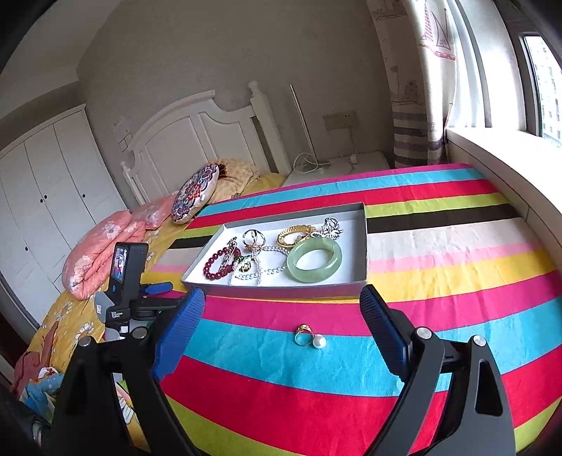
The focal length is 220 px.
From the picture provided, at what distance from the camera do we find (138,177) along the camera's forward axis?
162.1cm

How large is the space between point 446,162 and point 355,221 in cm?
48.2

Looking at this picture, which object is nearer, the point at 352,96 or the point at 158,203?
the point at 352,96

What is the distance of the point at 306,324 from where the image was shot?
223 millimetres

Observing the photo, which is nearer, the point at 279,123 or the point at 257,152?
the point at 279,123

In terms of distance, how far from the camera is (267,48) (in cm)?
84.5

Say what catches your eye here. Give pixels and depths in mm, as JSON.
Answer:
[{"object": "striped bed", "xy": [439, 267], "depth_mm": 221}]

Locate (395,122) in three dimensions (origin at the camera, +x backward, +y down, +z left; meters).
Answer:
(-0.714, -0.446, -0.459)

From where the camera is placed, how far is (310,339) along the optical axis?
21.5 centimetres

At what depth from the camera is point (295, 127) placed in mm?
1101

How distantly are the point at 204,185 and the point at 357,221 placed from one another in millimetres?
857

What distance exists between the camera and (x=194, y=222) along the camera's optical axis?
0.630 metres

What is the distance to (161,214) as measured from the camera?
52.68 inches

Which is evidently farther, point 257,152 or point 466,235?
point 257,152

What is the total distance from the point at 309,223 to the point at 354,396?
295mm

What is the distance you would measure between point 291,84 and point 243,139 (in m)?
0.433

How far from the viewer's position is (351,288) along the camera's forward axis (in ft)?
0.743

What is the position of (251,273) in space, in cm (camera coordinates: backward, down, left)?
(-33.9, 6.6, 5.0)
